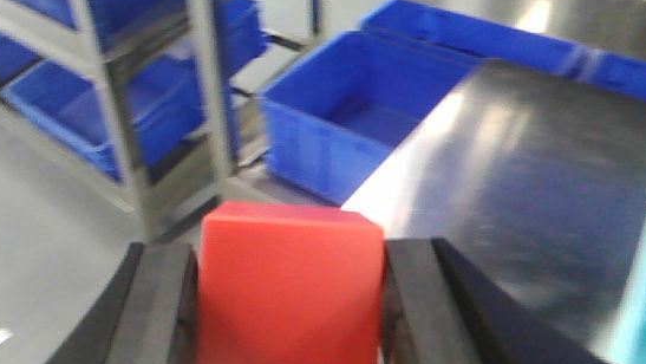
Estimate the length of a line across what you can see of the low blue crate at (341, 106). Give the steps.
True size ≈ 36.0 cm
Endpoints: (276, 174), (401, 45)
Size in pixels = sqrt((401 - 276)^2 + (174 - 45)^2) = 180 px
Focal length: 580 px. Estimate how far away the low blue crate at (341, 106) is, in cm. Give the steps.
Distance = focal length * true size / size in pixels = 580 * 36.0 / 180 = 116.0 cm
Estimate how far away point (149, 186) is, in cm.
135.3
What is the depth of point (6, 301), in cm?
132.4
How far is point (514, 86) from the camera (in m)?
0.591
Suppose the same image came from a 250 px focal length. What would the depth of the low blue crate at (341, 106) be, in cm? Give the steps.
Distance = focal length * true size / size in pixels = 250 * 36.0 / 180 = 50.0 cm
